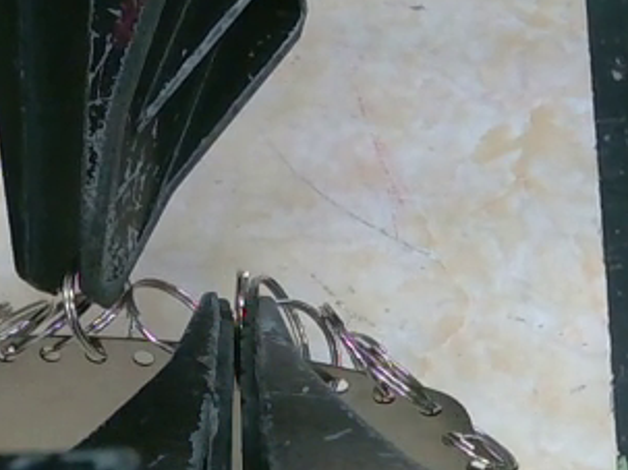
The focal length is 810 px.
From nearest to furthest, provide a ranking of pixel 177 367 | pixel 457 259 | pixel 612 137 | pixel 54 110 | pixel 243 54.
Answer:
1. pixel 177 367
2. pixel 54 110
3. pixel 243 54
4. pixel 457 259
5. pixel 612 137

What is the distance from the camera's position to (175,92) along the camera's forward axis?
0.511 feet

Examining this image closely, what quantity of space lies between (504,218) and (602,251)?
38 millimetres

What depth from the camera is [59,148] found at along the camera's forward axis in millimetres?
145

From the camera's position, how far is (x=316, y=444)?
84mm

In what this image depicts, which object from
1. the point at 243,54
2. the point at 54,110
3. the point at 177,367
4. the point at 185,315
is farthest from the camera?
the point at 185,315

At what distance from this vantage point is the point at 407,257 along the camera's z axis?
0.320m

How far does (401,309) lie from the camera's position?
0.304 m

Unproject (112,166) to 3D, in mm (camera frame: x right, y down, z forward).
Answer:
(-36, -12, 141)

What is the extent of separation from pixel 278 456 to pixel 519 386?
220 millimetres

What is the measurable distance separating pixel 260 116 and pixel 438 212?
9.5 centimetres

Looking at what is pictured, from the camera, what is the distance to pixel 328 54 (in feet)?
1.321

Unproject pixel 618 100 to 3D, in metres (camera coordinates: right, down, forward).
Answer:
(0.148, -0.066, 0.408)

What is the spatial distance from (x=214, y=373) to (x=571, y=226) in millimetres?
253

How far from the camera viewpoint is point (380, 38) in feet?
1.351

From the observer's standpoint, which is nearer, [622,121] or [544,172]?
[544,172]

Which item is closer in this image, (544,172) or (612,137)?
(544,172)

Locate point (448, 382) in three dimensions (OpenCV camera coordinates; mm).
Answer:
(45, 50, 285)

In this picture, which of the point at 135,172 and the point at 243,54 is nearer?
the point at 135,172

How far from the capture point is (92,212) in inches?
5.67

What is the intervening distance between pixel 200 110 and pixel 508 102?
239 millimetres

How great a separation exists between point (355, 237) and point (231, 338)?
204 mm

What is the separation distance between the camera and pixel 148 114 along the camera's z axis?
0.482 feet
